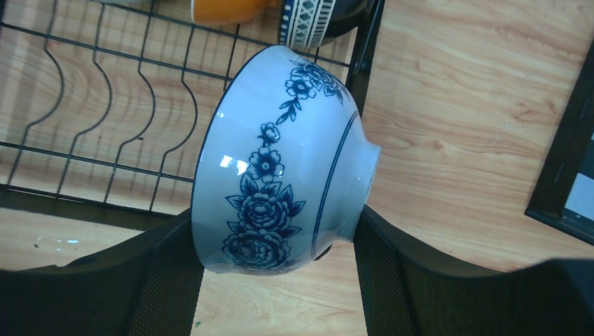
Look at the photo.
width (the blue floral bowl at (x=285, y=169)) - 6 centimetres
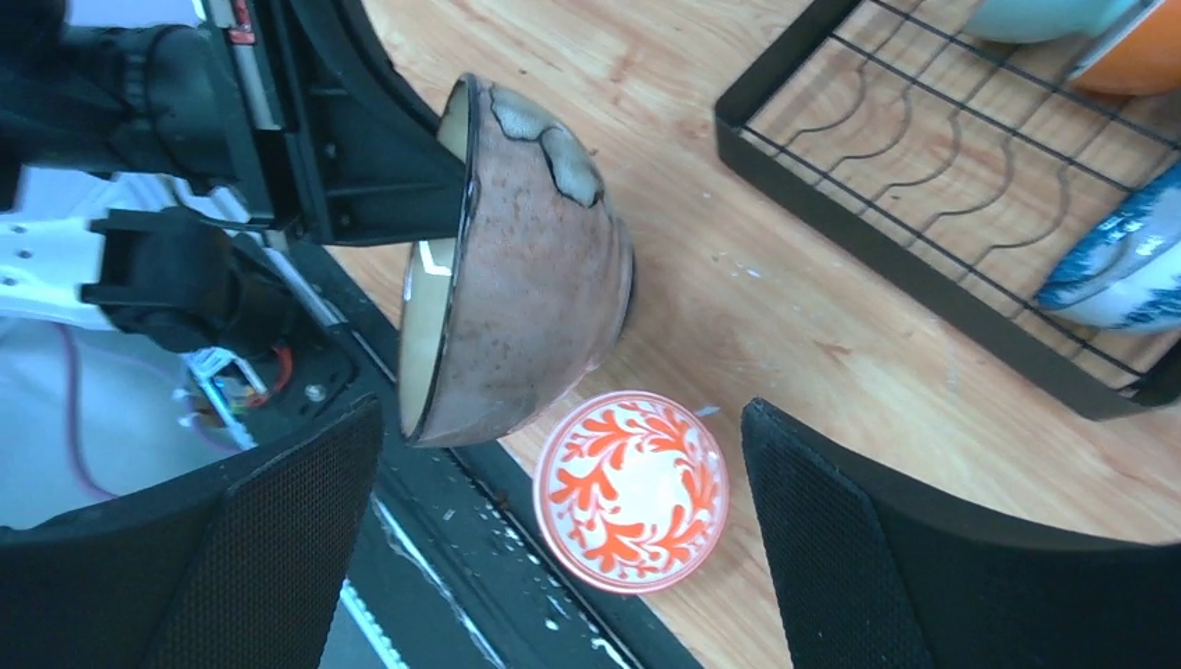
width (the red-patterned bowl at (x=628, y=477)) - 11 centimetres
